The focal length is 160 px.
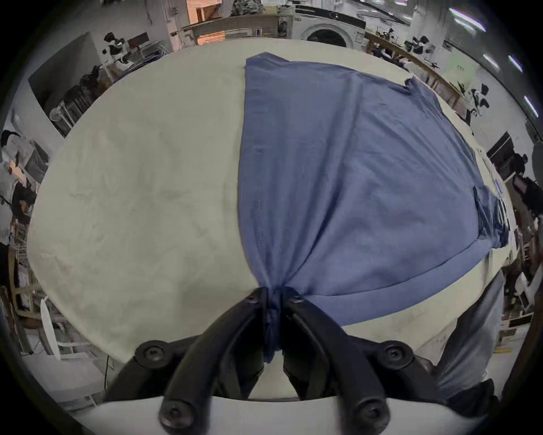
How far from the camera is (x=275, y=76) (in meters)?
0.198

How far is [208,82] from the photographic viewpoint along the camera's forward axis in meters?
0.204

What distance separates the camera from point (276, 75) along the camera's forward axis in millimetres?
199
